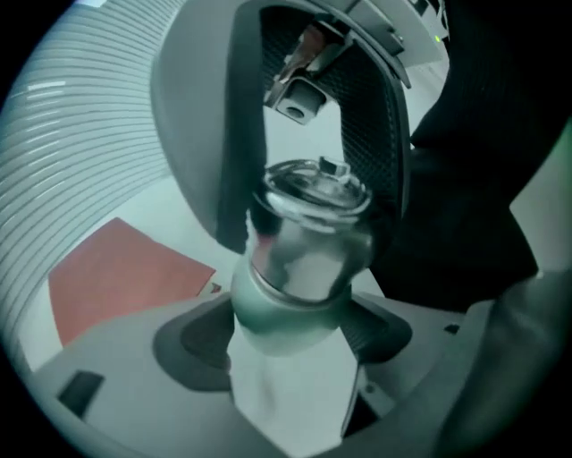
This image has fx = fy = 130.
**Question:** Measure the straight-line distance from the surface at (359, 114) to the surface at (269, 301).
A) 347 millimeters
B) 110 millimeters
C) 162 millimeters
D) 237 millimeters
**Answer:** B)

**Question:** Tell me how far into the scene the surface at (379, 182) sits, measured from the camera.
A) 63 millimeters
B) 109 millimeters
**Answer:** A)

**Question:** What's the z-distance of the surface at (189, 261) from the camera?
A) 121 millimeters
B) 195 millimeters
**Answer:** A)

**Question:** What's the distance to the surface at (359, 114) from the camera position?
A) 62 millimeters
B) 199 millimeters
C) 111 millimeters
**Answer:** A)

**Question:** Tell me whether the surface at (371, 173) is closer to the camera than the surface at (173, 195).
A) No
B) Yes
**Answer:** B)

**Question:** What's the depth to the surface at (269, 301)?
A) 44 millimeters
B) 14 millimeters
C) 79 millimeters
D) 24 millimeters
**Answer:** A)

**Question:** what's the real distance the surface at (173, 195) to the surface at (317, 316)
A) 607 millimeters
B) 425 millimeters
**Answer:** B)

**Question:** The surface at (317, 316) is less than 30 millimeters from camera, true?
A) No
B) Yes
**Answer:** A)

